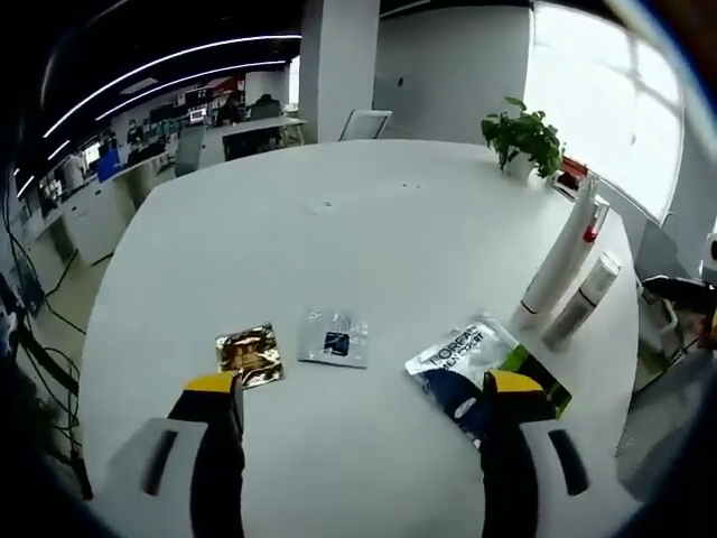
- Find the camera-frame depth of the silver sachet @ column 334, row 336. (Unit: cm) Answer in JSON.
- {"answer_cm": 22.0}
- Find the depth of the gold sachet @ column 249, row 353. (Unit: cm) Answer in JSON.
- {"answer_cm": 19.6}
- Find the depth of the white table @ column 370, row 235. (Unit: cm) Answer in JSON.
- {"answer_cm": 35.5}
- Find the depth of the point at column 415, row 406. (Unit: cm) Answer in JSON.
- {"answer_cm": 17.0}
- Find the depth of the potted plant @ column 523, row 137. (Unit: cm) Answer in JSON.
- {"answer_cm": 63.1}
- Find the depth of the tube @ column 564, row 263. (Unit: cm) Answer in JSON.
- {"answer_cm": 16.3}
